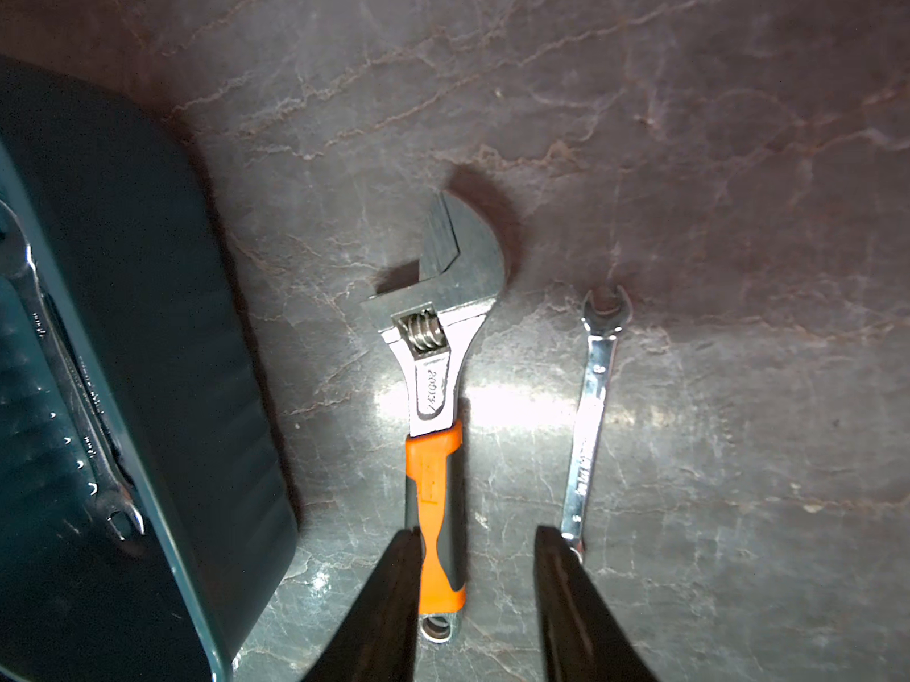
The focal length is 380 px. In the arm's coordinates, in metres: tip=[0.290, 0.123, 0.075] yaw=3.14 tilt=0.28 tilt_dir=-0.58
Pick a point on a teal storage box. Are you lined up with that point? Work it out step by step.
Teal storage box: at (71, 602)
Where the gripper would land: (514, 416)
Error right in the picture ~ -0.227 m
Error up in the picture ~ -0.111 m
Picture right, in the arm's axes = (cos(yaw), sin(yaw)) = (cos(3.14), sin(3.14)) = (-1.000, 0.002)
Picture up, in the arm's axes = (-sin(yaw), cos(yaw)) = (-0.002, -1.000)
Move = error right * picture right + error up * picture up = -0.227 * (-1.000, 0.002) + (-0.111) * (-0.002, -1.000) = (0.227, 0.111) m
Goal = tip + move = (0.290, 0.123) + (0.227, 0.111) = (0.517, 0.234) m
Length of the move = sqrt(0.227**2 + 0.111**2) = 0.253 m
Lined up (within 0.02 m)? 0.253 >= 0.02, so no
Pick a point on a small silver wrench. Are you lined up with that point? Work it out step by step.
Small silver wrench: at (606, 323)
Where the gripper would land: (514, 416)
Error right in the picture ~ 0.032 m
Error up in the picture ~ 0.040 m
Picture right, in the arm's axes = (cos(yaw), sin(yaw)) = (cos(3.14), sin(3.14)) = (-1.000, 0.002)
Picture up, in the arm's axes = (-sin(yaw), cos(yaw)) = (-0.002, -1.000)
Move = error right * picture right + error up * picture up = 0.032 * (-1.000, 0.002) + 0.040 * (-0.002, -1.000) = (-0.032, -0.040) m
Goal = tip + move = (0.290, 0.123) + (-0.032, -0.040) = (0.258, 0.083) m
Length of the move = sqrt((-0.032)**2 + (-0.040)**2) = 0.051 m
Lined up (within 0.02 m)? 0.051 >= 0.02, so no
